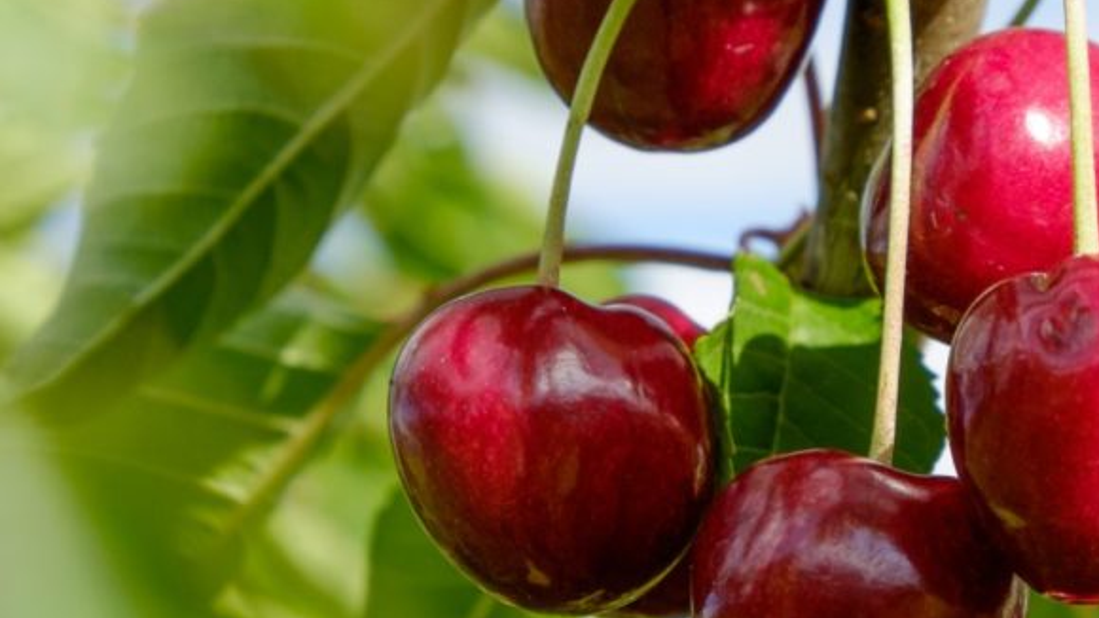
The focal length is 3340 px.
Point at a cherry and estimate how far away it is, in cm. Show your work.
Position in the image: (1090, 421)
Endpoints: (1082, 599), (1098, 254)
Size in the image = √((1098 − 1082)² + (599 − 254)²) = 345 px
Physical size ≈ 2.2 cm
Depth = focal length × physical size / size in the image = 3340 × 2.2 / 345 = 21.3 cm
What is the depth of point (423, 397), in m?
0.23
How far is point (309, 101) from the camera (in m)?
0.32
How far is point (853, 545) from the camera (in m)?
0.21
